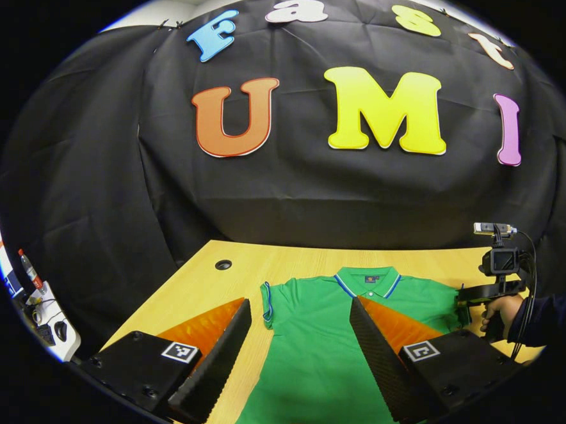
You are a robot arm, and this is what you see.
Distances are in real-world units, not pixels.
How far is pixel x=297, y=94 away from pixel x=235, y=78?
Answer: 239 millimetres
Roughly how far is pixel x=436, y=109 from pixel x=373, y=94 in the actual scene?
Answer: 187 millimetres
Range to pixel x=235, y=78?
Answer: 546 millimetres
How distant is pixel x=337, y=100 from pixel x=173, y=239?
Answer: 819 millimetres
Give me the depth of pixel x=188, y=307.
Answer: 404 millimetres
